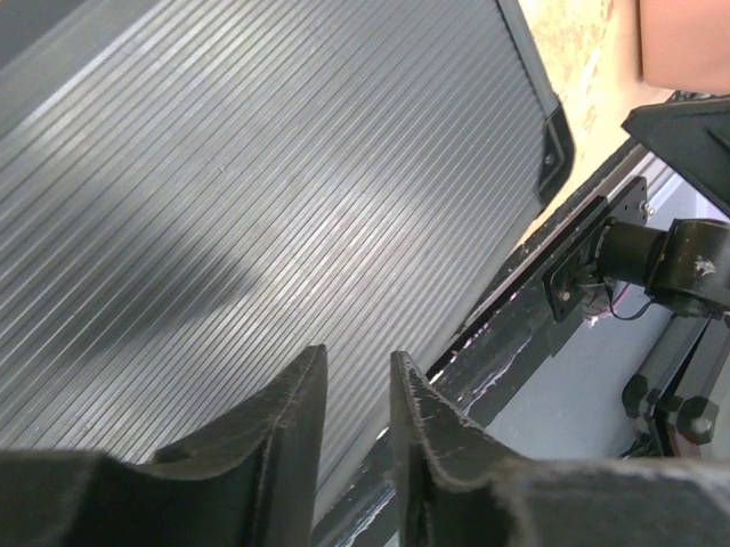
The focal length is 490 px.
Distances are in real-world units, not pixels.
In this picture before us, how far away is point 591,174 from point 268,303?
43.5 centimetres

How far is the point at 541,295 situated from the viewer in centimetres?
49.9

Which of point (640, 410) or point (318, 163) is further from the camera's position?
point (640, 410)

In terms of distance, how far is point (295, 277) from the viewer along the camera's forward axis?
193mm

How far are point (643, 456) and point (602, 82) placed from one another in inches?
22.83

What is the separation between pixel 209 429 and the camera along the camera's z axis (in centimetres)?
8.6

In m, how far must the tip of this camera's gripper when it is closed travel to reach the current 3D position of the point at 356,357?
0.08

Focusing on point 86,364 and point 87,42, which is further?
point 86,364

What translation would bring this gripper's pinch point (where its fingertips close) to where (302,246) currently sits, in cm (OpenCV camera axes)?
(-2.2, -3.5, 4.2)

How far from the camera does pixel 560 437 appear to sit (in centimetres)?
61.5

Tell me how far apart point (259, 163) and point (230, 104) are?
0.83 inches

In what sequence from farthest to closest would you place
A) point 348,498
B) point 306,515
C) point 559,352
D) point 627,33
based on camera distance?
point 559,352 → point 627,33 → point 348,498 → point 306,515

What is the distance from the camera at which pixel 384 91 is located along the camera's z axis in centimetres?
19.3

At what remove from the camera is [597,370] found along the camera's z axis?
2.069ft

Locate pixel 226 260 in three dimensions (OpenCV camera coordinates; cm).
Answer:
(-4.8, -0.5, 17.2)

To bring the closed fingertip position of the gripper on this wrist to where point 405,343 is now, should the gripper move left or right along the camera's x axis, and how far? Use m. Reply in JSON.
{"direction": "right", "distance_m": 0.022}

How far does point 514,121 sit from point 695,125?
8.9 cm

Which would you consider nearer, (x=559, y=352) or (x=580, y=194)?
(x=580, y=194)

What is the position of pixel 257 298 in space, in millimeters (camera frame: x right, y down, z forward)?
(-40, 9, 184)

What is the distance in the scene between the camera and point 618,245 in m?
0.50

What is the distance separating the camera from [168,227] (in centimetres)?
15.7

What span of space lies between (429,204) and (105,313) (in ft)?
0.45

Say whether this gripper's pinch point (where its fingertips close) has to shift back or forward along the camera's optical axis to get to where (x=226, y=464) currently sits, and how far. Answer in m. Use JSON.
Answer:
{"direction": "back", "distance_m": 0.083}

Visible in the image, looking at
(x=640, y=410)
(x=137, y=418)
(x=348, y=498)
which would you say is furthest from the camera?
(x=640, y=410)

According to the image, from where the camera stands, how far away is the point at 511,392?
1.672 ft

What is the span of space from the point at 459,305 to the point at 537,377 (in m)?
0.33

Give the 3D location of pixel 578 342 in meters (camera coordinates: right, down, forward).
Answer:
(0.255, 0.082, 0.575)
